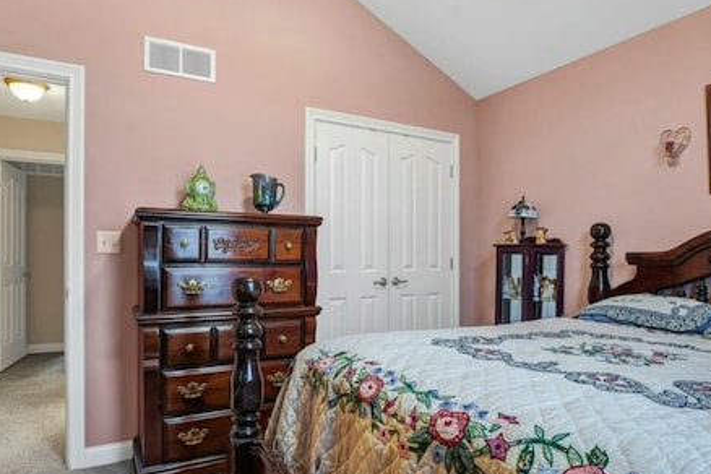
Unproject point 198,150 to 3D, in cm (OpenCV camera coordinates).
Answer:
(-93, -51, 281)

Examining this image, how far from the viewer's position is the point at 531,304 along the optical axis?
3170mm

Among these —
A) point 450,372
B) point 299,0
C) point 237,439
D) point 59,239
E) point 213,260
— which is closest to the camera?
point 450,372

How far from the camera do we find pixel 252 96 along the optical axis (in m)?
3.00

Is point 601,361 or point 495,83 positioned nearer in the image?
point 601,361

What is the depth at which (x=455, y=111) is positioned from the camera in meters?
3.87

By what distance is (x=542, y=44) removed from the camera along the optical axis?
10.4 feet

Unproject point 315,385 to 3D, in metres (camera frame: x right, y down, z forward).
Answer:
(-0.12, 0.47, 1.44)

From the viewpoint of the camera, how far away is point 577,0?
2.77m

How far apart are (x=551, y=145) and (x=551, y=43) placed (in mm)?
663

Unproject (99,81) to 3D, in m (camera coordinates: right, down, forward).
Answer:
(-1.38, -0.83, 2.59)

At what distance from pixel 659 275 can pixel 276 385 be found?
7.16 ft

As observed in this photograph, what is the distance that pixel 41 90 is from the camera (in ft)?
11.1

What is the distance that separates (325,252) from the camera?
10.6 ft

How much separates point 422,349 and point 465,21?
261 centimetres

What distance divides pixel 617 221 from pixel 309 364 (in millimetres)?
2279

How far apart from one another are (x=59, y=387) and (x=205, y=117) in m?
2.79

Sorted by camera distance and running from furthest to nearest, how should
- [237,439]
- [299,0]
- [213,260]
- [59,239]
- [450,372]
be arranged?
[59,239] → [299,0] → [213,260] → [237,439] → [450,372]

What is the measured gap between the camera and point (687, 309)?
2.14 meters

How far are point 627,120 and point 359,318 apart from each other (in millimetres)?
2112

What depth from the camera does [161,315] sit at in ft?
7.22

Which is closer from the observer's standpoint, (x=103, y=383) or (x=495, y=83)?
(x=103, y=383)

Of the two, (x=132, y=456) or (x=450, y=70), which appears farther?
(x=450, y=70)
